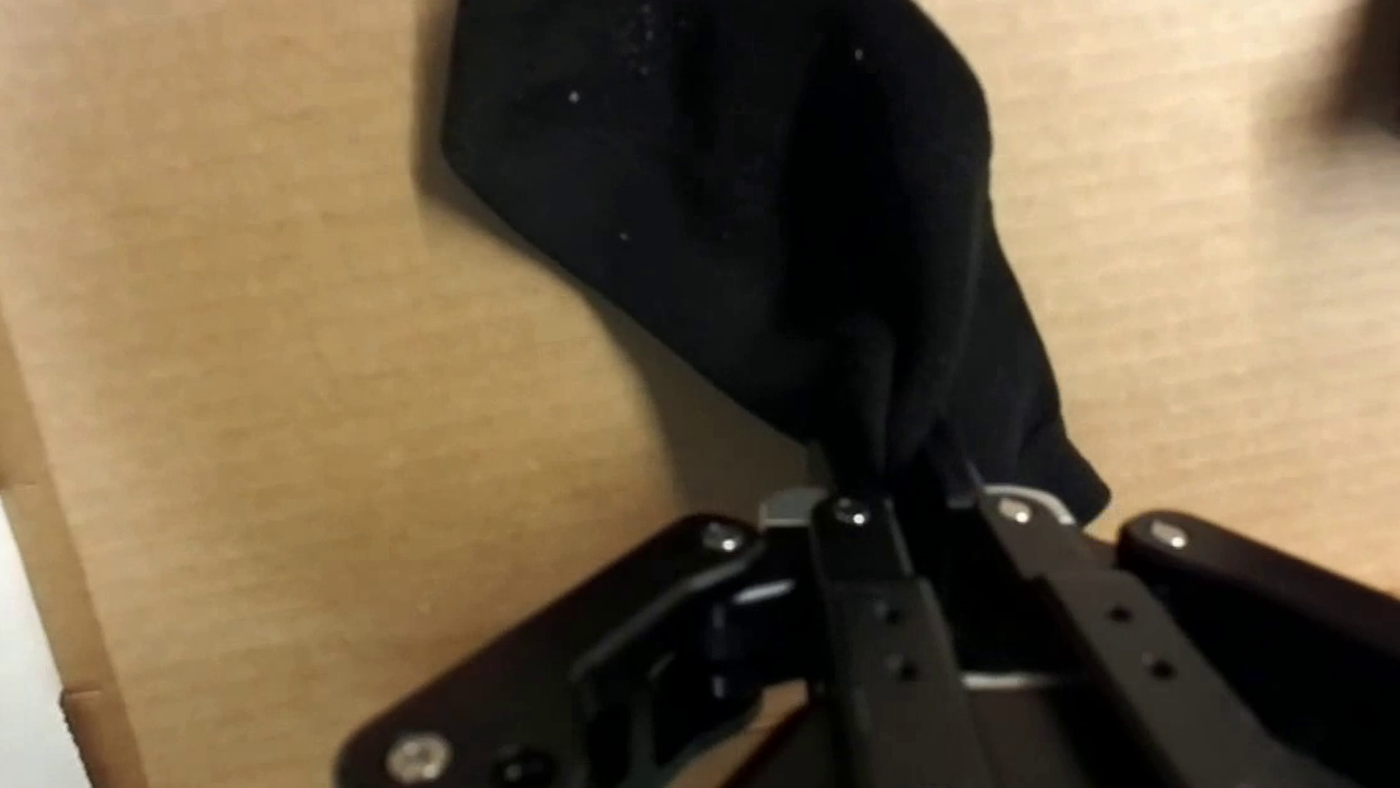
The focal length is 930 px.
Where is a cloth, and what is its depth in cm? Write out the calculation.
Pixel: (716, 123)
Opposite edges: (685, 358), (936, 30)
Size in the image = √((936 - 685)² + (358 - 30)²) = 413 px
Real size ≈ 7.7 cm
Depth = focal length × real size / size in the image = 930 × 7.7 / 413 = 17.3 cm
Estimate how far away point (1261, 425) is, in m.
0.21
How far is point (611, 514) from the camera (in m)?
0.20
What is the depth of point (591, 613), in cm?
10.5
